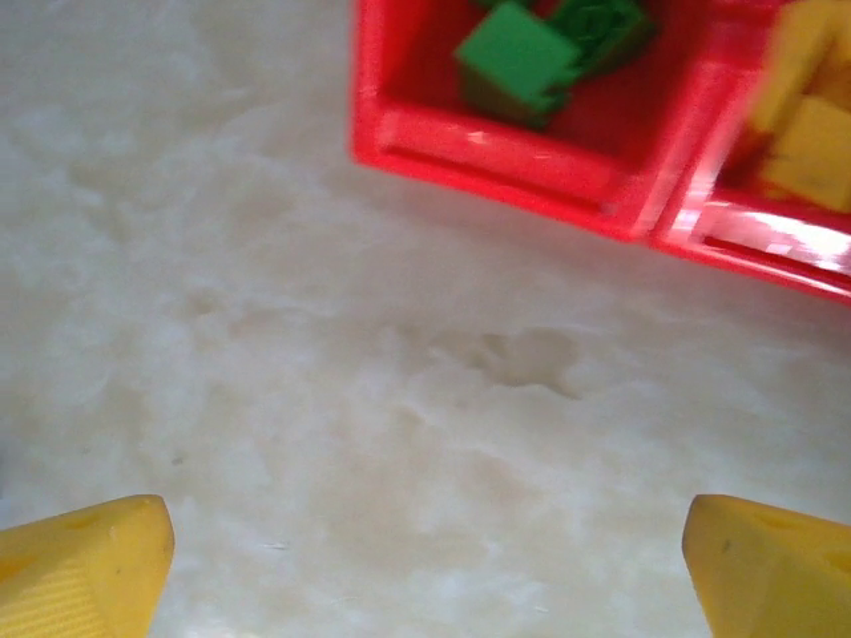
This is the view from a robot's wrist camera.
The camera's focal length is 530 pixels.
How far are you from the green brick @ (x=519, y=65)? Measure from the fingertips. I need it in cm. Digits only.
18.3
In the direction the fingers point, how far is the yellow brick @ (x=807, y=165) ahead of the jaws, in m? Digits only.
0.127
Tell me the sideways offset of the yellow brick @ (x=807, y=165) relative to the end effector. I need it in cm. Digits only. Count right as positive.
+14.0
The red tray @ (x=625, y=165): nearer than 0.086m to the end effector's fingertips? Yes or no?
no
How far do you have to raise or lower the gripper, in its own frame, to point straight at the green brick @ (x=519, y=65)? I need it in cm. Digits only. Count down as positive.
-7.5
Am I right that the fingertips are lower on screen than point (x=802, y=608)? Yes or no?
no
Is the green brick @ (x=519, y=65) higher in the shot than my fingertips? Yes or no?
yes
